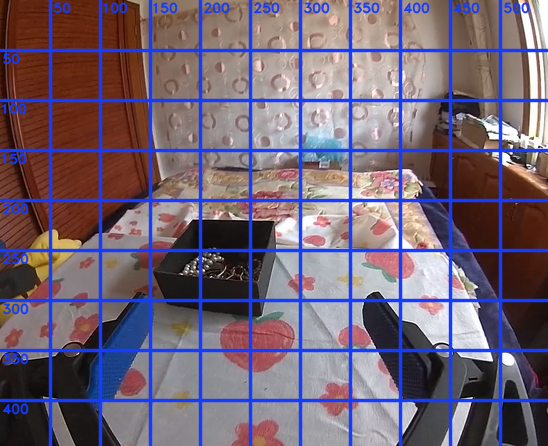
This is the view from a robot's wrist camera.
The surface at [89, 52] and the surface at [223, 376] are 133 cm apart.
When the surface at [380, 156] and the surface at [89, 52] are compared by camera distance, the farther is the surface at [380, 156].
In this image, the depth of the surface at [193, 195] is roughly 125 cm.
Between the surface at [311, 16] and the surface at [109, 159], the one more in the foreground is the surface at [109, 159].
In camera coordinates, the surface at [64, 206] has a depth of 79 cm.
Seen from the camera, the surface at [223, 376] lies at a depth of 22 cm.
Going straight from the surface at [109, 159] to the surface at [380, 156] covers 194 cm.
